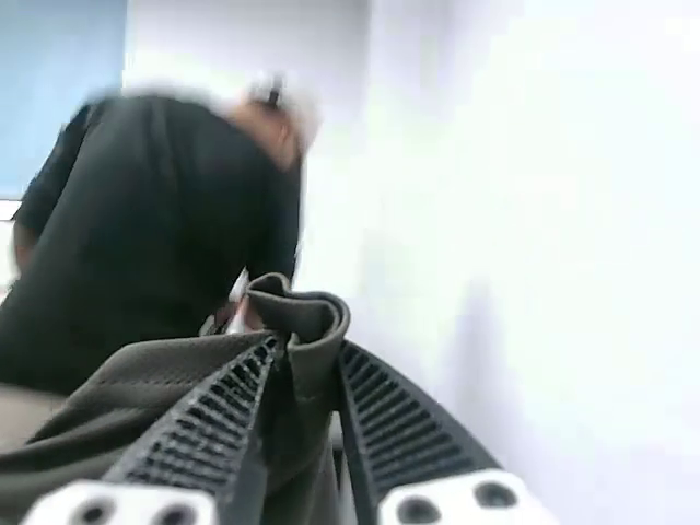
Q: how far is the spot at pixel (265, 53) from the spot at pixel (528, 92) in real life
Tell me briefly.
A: It's about 1525 millimetres.
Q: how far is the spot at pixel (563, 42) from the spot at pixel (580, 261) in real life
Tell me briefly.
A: It's about 275 millimetres.
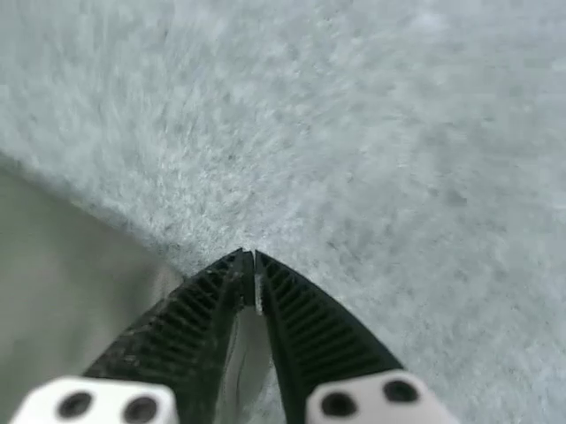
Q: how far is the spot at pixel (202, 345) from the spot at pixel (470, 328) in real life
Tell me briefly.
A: It's about 179 millimetres.
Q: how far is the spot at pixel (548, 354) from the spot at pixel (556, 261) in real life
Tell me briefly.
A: It's about 56 millimetres.
